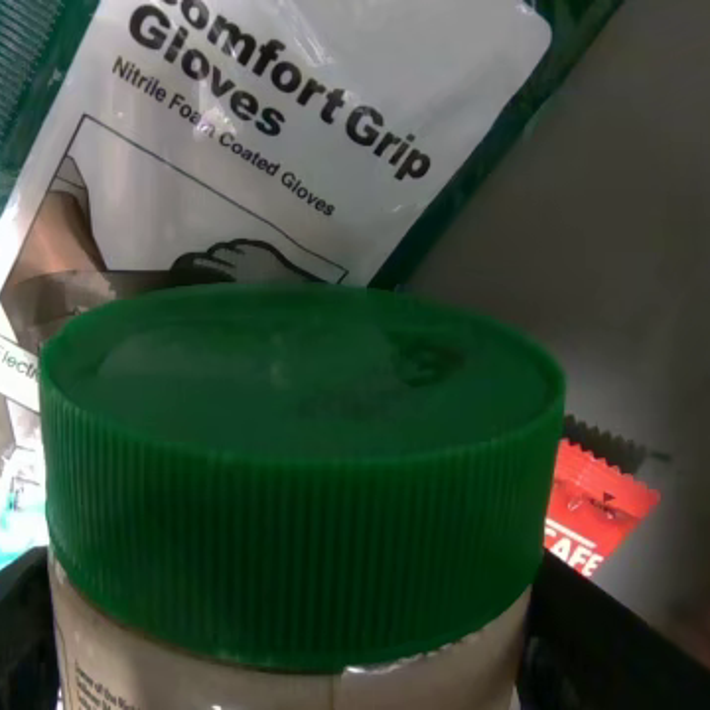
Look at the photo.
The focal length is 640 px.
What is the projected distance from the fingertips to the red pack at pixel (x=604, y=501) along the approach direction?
3 cm
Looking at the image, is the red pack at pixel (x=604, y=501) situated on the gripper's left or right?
Right
